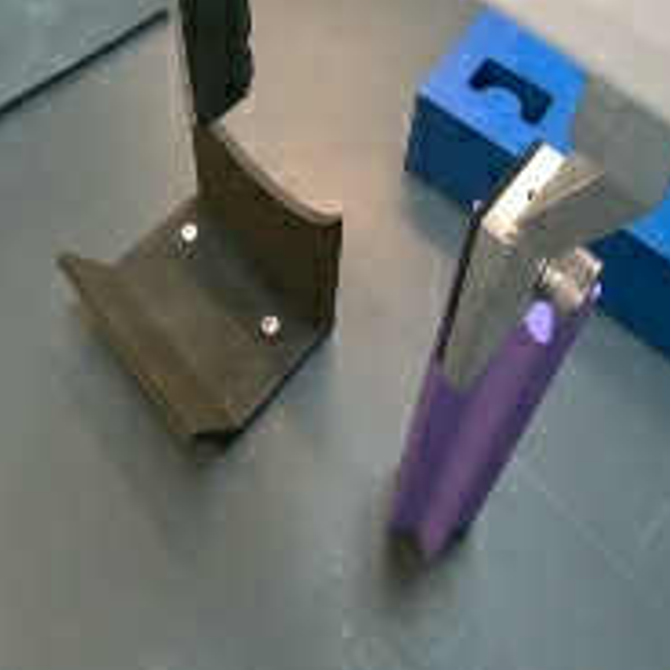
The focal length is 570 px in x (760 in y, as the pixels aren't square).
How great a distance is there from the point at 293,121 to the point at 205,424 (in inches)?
8.33

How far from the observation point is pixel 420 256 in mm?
374

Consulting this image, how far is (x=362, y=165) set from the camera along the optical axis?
407mm

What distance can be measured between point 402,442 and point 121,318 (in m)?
0.161

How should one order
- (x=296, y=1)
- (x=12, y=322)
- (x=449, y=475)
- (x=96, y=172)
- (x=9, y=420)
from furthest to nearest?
(x=296, y=1)
(x=96, y=172)
(x=12, y=322)
(x=9, y=420)
(x=449, y=475)

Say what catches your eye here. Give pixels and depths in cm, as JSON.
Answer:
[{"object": "dark fixture", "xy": [213, 307], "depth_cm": 33.6}, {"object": "blue board", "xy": [486, 143], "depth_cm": 35.7}]

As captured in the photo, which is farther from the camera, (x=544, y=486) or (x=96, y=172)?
(x=96, y=172)

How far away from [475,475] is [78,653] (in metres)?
0.188

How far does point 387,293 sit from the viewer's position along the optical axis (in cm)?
35.9

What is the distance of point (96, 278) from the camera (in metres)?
0.314

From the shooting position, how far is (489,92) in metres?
0.372

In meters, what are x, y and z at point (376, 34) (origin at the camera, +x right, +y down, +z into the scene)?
(0.035, -0.190, 0.476)

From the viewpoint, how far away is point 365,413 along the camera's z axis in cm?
32.1

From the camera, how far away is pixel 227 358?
322 millimetres

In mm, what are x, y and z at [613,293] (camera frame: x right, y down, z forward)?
(169, -19, 354)

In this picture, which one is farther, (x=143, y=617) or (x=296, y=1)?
(x=296, y=1)

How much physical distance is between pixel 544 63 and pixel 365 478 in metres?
0.248

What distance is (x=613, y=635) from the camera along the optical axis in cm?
28.0
